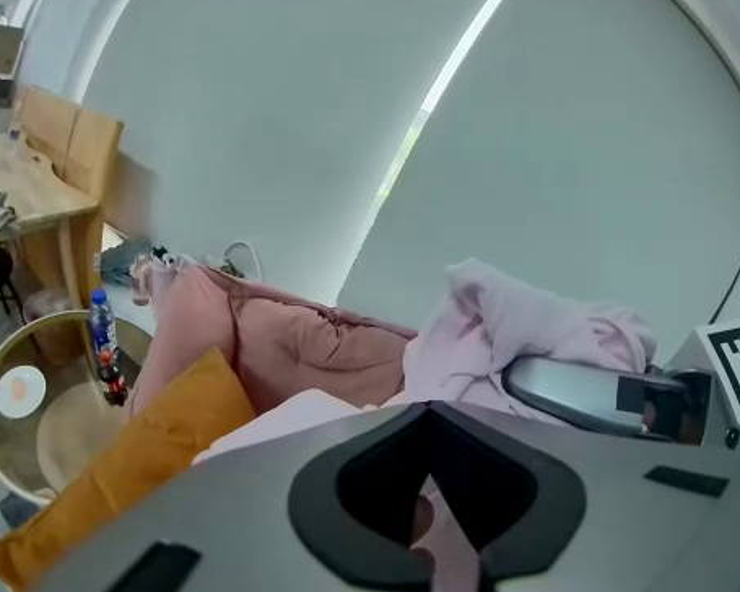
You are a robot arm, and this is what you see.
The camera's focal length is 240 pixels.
camera depth of pixel 454,222: 64.2 centimeters
camera range to pixel 396,124: 62.9 centimeters
pixel 407,181 observed depth: 62.3 centimeters
est. distance pixel 348,161 to pixel 600,121: 80.0 centimeters
further back: pixel 348,161 or pixel 282,396: pixel 348,161
